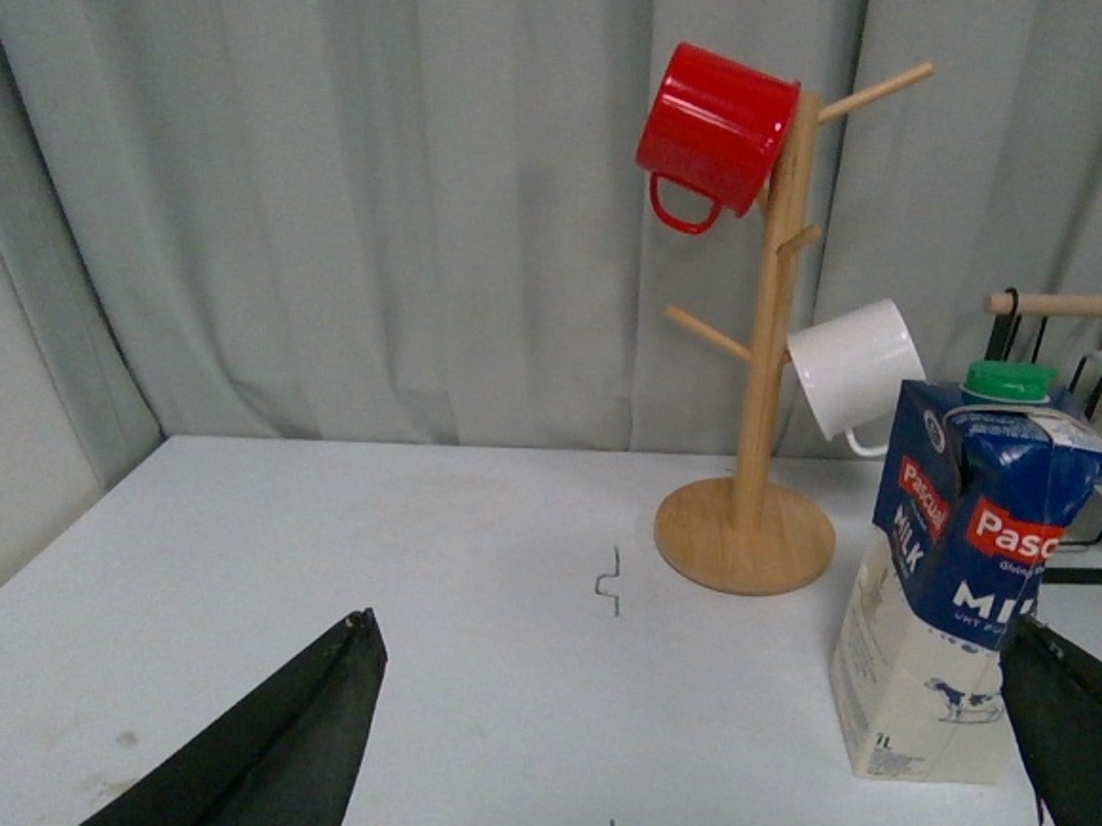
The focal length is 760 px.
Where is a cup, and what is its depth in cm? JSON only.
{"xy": [719, 116], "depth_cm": 36.8}
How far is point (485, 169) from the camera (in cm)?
48.9
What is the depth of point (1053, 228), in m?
0.515
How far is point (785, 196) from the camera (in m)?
0.408
